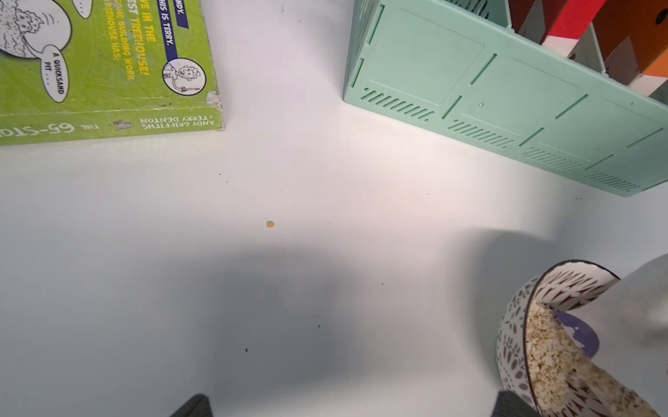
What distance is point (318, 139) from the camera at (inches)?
~8.7 inches.
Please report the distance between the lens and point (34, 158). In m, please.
~0.170 meters.
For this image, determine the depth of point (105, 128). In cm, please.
~17.6 centimeters.
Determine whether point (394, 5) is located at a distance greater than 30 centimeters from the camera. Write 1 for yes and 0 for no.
0
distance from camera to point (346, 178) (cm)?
~21.5 centimeters.
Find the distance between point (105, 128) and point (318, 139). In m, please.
~0.124 meters.
